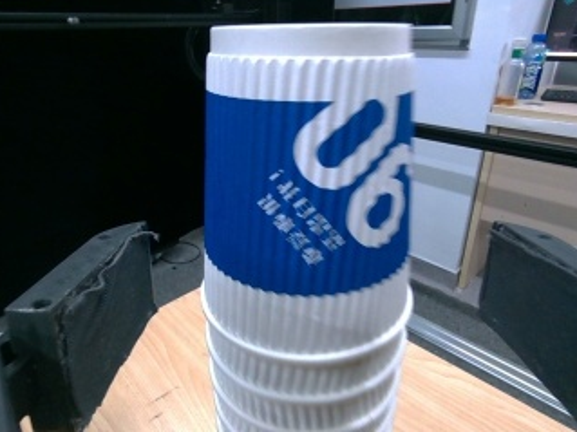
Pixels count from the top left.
| the point at (274, 205) camera range (cm) | 10.1 |
| the point at (357, 40) depth (cm) | 9.1 |
| lens-to-point at (301, 369) distance (cm) | 11.2 |
| the point at (353, 131) range from camera (cm) | 9.5 |
| the point at (339, 273) depth from viewpoint (cm) | 10.6 |
| dist the point at (337, 216) to the point at (274, 205) (cm) | 1.6 |
| nearer item, the point at (337, 216) vs the point at (561, 80) | point at (337, 216) |
